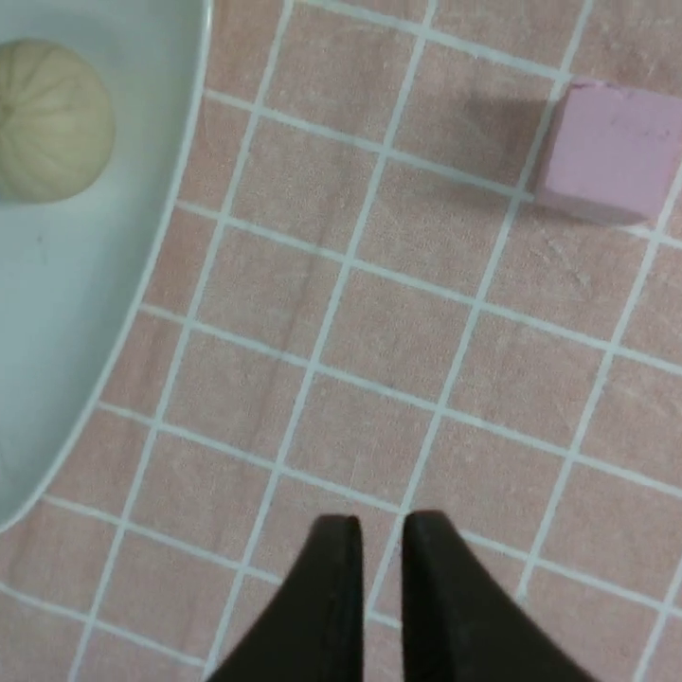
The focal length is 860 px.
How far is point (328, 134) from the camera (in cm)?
30.4
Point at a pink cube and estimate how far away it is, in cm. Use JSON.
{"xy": [615, 143], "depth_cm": 25.7}
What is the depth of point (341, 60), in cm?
30.0
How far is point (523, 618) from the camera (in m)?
0.09
